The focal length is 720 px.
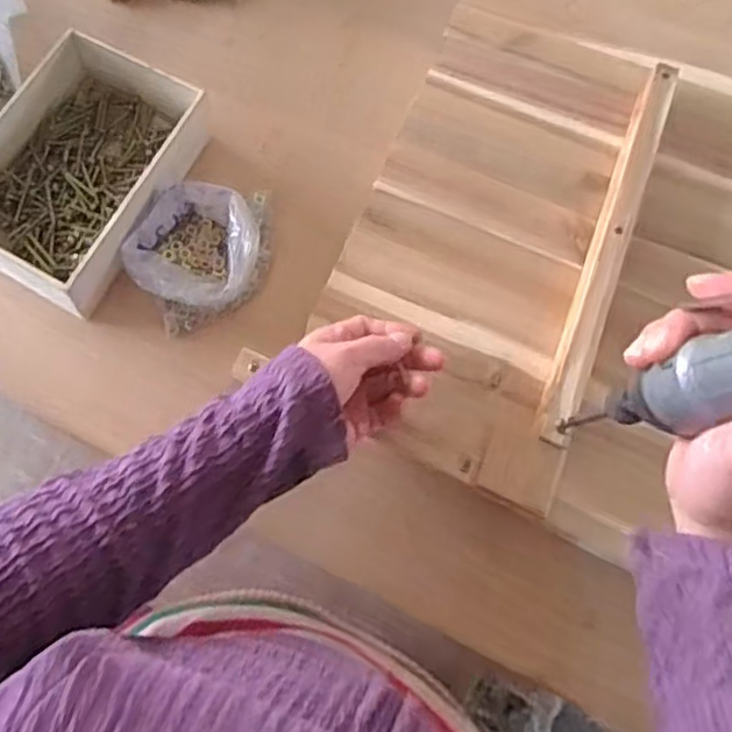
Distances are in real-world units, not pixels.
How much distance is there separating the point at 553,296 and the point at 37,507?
0.386 m

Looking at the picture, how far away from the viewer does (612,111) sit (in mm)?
621

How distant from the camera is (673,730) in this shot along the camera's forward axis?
384 mm

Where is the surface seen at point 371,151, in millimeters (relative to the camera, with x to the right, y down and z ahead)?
(3, -183, 593)

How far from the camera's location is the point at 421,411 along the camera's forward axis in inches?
22.01

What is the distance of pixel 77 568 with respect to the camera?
37.3cm

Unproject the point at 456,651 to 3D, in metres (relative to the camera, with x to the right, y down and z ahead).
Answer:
(0.056, 0.195, 0.599)

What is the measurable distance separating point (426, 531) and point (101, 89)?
17.41 inches

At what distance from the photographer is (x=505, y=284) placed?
570 mm

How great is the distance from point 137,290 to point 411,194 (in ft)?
0.758

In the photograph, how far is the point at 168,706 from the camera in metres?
0.266

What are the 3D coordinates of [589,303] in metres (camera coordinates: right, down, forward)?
(0.153, -0.053, 0.552)

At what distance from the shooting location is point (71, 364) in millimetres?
547

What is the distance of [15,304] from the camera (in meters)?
0.534

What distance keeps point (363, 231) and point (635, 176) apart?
21.3 cm

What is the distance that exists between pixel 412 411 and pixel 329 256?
0.423 ft

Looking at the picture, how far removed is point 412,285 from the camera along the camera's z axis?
1.845ft
